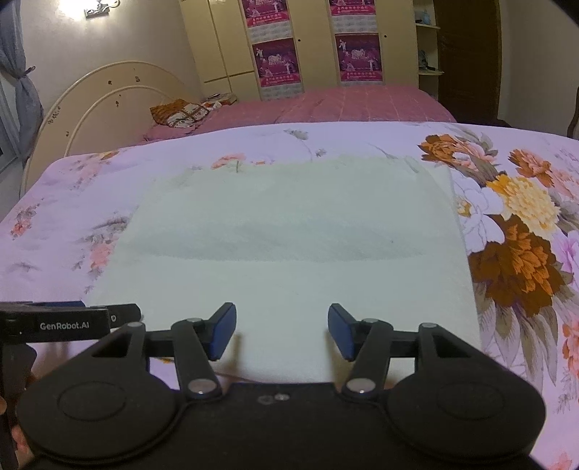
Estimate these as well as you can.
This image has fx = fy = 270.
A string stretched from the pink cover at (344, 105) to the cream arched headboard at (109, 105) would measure 141.9 cm.
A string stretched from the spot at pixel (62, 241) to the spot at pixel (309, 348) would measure 45.8 cm.
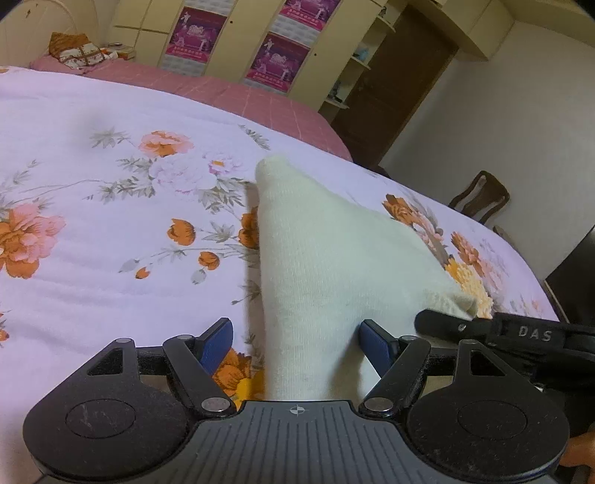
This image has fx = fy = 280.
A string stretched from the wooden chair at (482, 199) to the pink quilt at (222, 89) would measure 213.1 cm.
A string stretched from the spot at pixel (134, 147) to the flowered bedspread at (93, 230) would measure 11.6 cm.
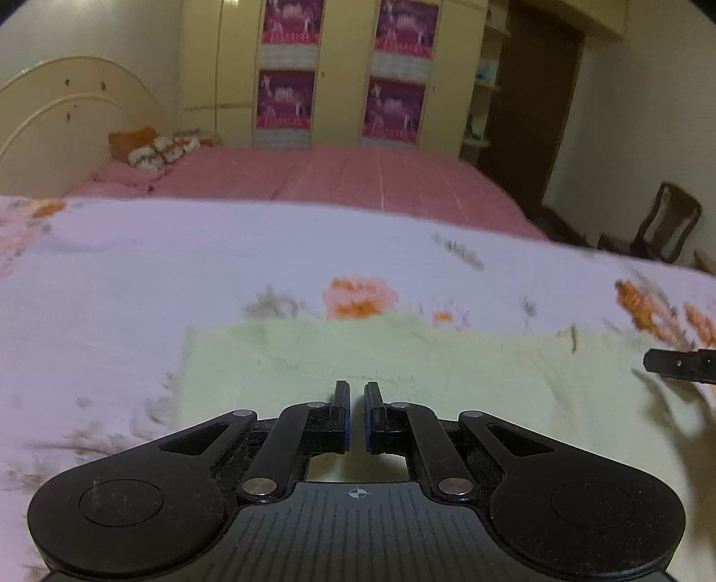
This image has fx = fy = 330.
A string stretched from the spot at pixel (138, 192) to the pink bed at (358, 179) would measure 87.6 cm.
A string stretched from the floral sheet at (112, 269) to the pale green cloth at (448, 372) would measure 26.0 cm.
